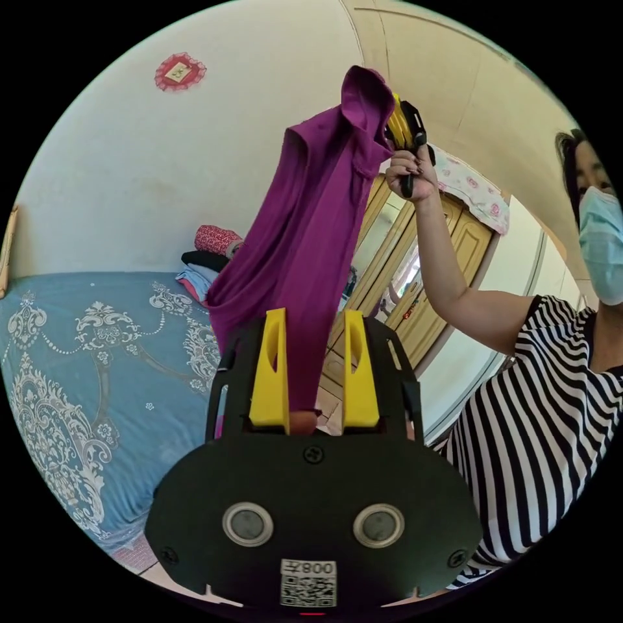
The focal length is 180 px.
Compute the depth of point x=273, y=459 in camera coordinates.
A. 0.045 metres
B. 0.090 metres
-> A. 0.045 metres
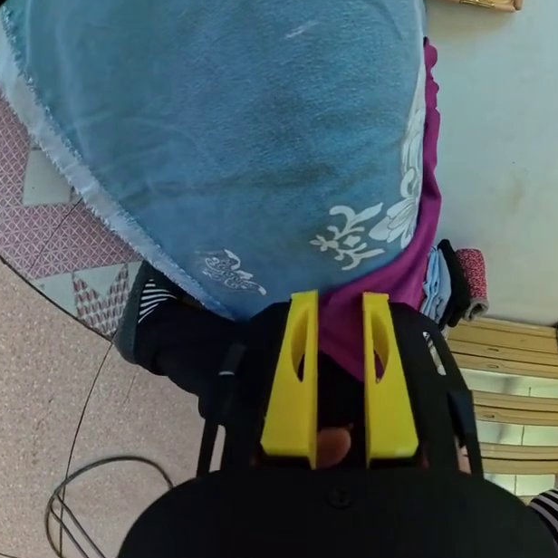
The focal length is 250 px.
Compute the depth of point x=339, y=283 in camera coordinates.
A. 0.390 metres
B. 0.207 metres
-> B. 0.207 metres
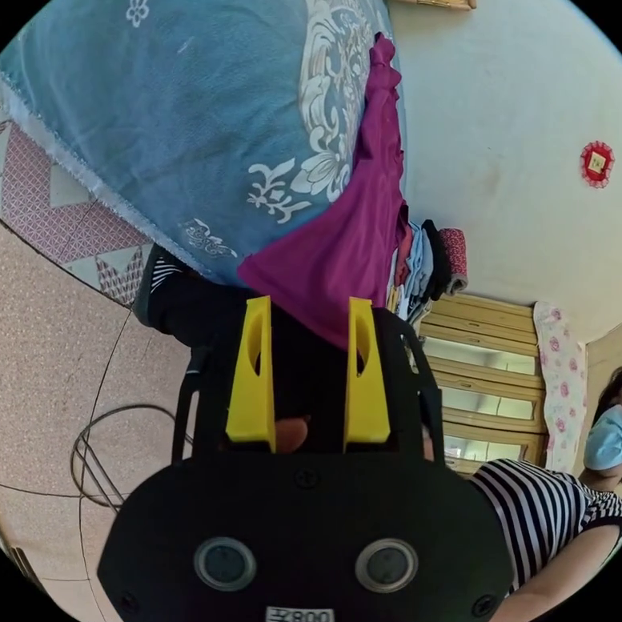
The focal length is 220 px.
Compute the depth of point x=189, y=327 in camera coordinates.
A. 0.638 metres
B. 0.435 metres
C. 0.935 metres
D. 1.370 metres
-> B. 0.435 metres
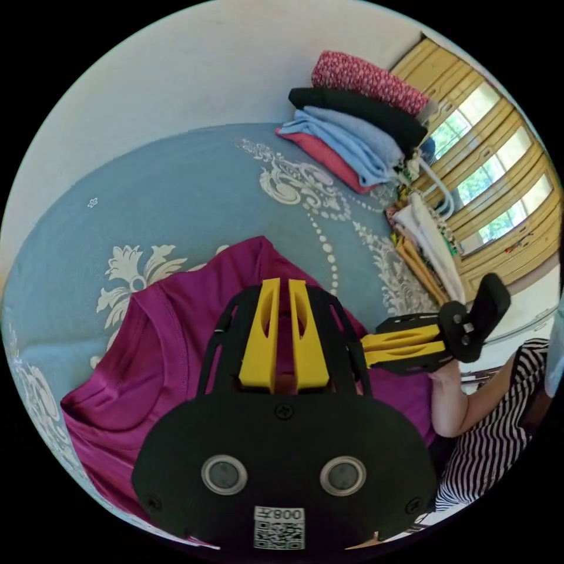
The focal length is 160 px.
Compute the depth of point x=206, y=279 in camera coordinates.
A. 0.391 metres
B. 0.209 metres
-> B. 0.209 metres
